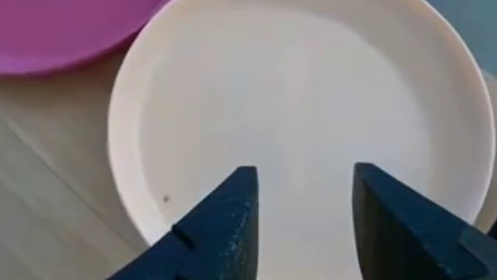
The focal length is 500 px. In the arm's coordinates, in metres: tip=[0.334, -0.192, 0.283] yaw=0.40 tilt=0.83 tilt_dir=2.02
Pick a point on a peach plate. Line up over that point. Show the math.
Peach plate: at (305, 123)
Where the gripper would land: (294, 273)
Error right in the image: about 0.008 m
Error up in the image: about 0.078 m
Image right, in the arm's axes = (cos(yaw), sin(yaw)) = (cos(0.40), sin(0.40)) = (0.921, 0.389)
Image up, in the arm's axes = (-sin(yaw), cos(yaw)) = (-0.389, 0.921)
Move = error right * image right + error up * image up = 0.008 * (0.921, 0.389) + 0.078 * (-0.389, 0.921) = (-0.023, 0.075) m
Goal = tip + move = (0.334, -0.192) + (-0.023, 0.075) = (0.311, -0.117) m
Length of the move = sqrt((-0.023)^2 + 0.075^2) = 0.078 m
Lined up already (within 0.02 m)? 0.078 >= 0.02, so no
